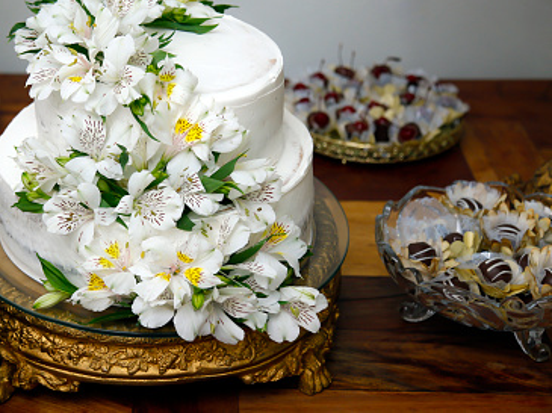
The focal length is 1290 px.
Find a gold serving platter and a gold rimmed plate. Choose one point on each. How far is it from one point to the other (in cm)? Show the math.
Gold serving platter: at (121, 342), depth ≈ 112.6 cm
Gold rimmed plate: at (389, 150), depth ≈ 156.4 cm
Offset in the image plane ≈ 35.2 cm
Depth offset = 156.4 − 112.6 = 43.8 cm
Straight-line distance = √(offset in the image plane² + depth offset²) = √(35.2² + 43.8²) = 56.2 cm
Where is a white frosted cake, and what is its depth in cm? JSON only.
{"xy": [158, 159], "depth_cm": 107.8}
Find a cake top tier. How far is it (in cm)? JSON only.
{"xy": [229, 59], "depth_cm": 114.9}
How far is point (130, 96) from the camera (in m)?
1.05
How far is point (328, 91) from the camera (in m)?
1.66
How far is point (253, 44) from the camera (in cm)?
118.5
